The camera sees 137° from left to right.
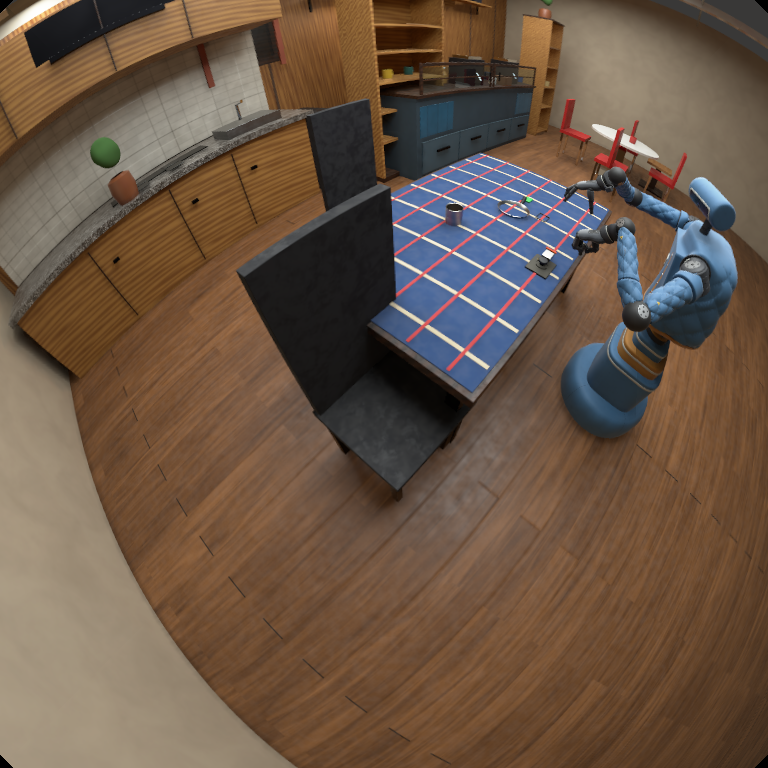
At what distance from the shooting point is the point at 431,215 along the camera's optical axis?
53.33 inches

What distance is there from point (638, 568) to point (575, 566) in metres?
0.44

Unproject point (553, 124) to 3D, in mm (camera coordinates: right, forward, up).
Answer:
(3498, 4444, 5355)

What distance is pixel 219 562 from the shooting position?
1.34 meters

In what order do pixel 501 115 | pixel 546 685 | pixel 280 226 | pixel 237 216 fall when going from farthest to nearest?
pixel 501 115 → pixel 280 226 → pixel 237 216 → pixel 546 685

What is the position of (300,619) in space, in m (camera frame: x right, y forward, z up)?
(-0.396, 1.205, -1.116)

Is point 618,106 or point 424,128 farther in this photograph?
point 618,106

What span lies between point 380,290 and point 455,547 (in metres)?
1.17

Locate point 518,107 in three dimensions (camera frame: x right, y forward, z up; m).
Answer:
(1.968, 3.177, 4.045)

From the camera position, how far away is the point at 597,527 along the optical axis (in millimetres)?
1303

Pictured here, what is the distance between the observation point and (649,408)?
1585mm

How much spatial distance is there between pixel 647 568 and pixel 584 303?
1837 mm

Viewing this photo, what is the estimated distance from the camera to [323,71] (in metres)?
2.40

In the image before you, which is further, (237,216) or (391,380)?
(237,216)

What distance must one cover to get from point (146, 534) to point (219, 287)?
6.304 feet

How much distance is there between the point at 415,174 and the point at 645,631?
419.6cm

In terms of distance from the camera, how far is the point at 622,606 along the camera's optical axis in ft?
3.49

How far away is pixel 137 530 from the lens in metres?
1.41

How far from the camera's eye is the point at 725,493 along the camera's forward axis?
1.21 metres

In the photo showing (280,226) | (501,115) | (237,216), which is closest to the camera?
(237,216)

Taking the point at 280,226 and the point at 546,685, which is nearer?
the point at 546,685

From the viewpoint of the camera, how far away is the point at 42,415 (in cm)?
134.7

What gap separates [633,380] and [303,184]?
321.4cm
